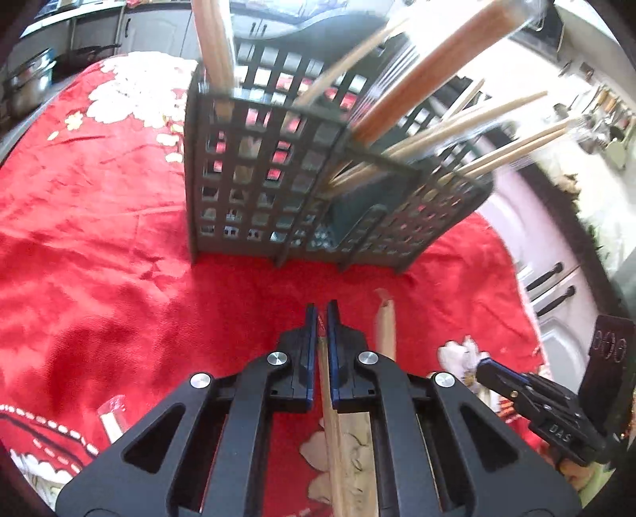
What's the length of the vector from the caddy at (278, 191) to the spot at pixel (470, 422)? Roughly 12.2 cm.
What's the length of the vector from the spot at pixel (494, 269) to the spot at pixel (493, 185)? Roughly 20.9 cm.
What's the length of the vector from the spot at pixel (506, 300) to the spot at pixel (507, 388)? Roughly 19.1 cm.
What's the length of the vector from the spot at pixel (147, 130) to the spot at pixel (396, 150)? Roughly 23.4 cm.
